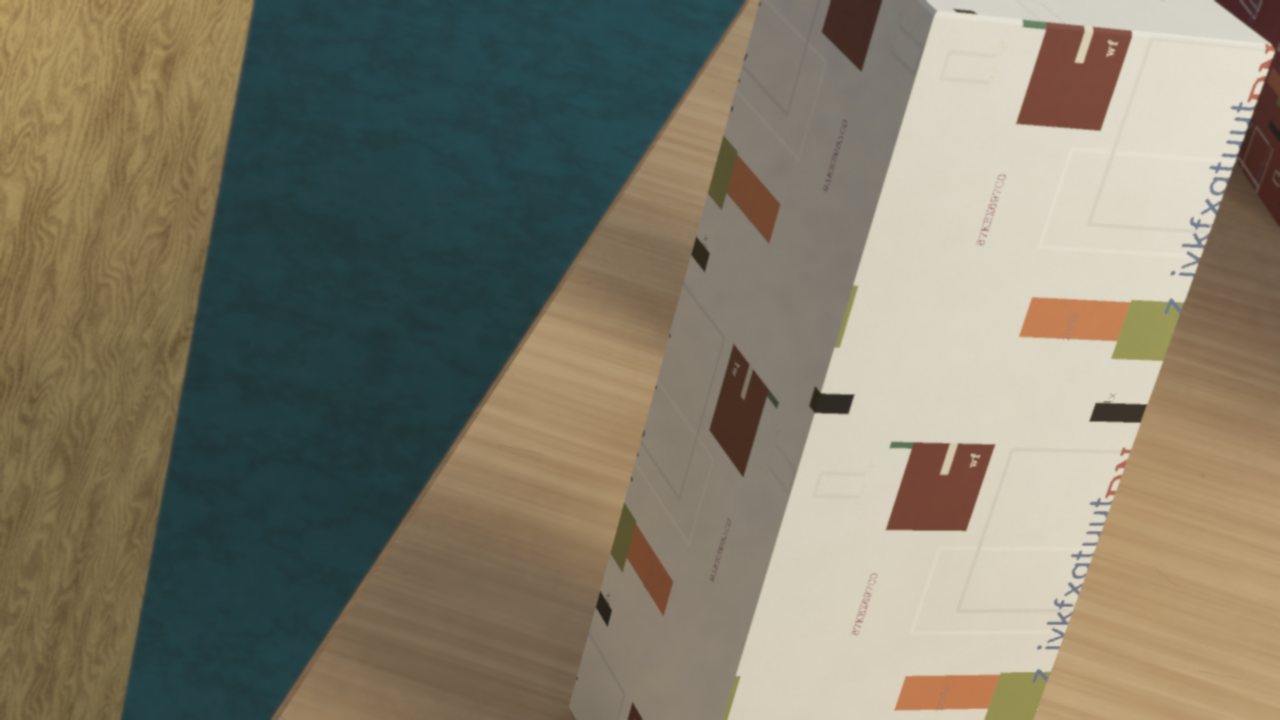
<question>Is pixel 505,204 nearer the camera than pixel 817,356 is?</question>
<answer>nope</answer>
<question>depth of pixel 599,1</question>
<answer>359.5 cm</answer>
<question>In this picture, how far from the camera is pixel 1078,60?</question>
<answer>51.0 cm</answer>
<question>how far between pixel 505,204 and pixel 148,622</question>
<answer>95.2 cm</answer>
